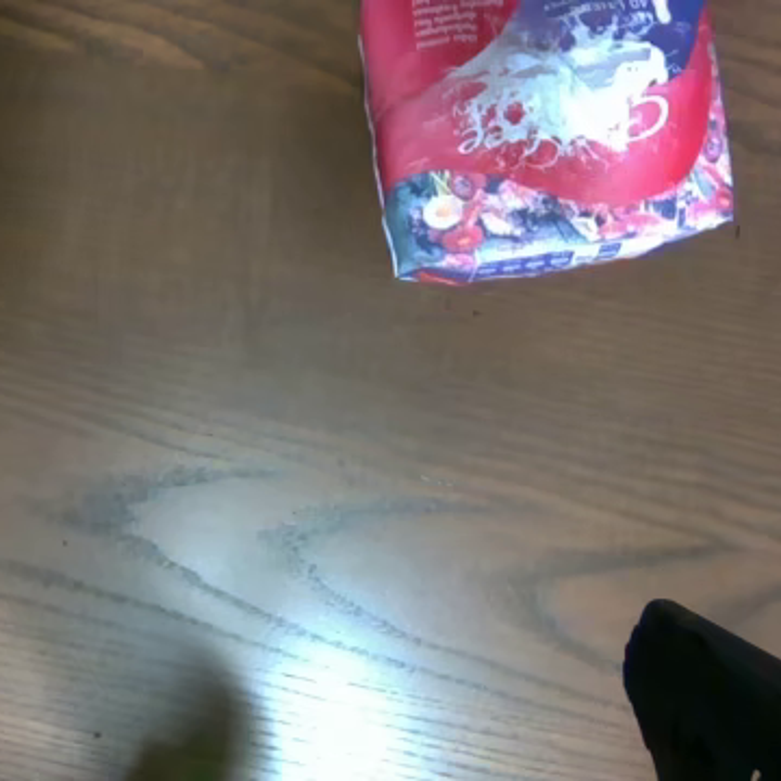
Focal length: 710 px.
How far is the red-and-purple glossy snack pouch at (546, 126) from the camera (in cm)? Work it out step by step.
Physical size: about 13.3 cm
Opposite edges: (376, 146), (721, 107)
Size in pixels = sqrt((721 - 376)^2 + (146 - 107)^2) = 347 px
Depth = focal length * physical size / size in pixels = 710 * 13.3 / 347 = 27.2 cm
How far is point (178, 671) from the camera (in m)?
0.349
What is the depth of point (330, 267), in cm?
33.3
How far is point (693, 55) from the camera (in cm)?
26.1
